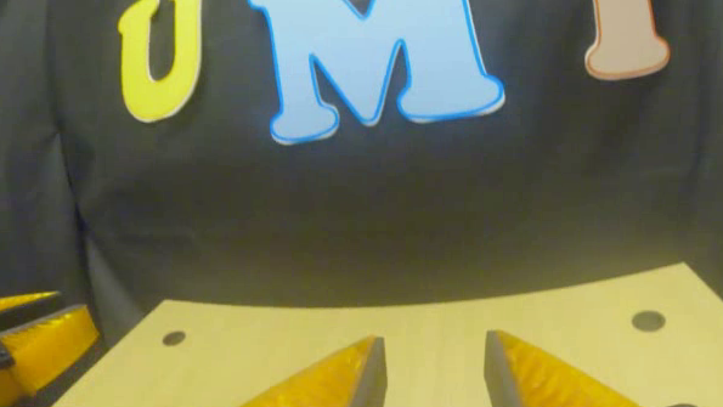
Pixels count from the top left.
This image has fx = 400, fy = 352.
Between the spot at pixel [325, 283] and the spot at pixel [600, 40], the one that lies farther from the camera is the spot at pixel [325, 283].
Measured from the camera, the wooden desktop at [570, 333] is 18.7 inches away.
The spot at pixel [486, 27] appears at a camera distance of 17.7 inches.
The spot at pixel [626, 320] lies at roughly 17.8 inches from the camera.
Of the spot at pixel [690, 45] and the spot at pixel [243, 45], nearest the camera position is the spot at pixel [690, 45].
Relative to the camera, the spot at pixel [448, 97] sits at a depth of 19.7 inches.
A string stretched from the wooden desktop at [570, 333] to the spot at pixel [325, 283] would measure 17.1 inches.
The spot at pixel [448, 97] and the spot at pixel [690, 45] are 14.7 inches apart.
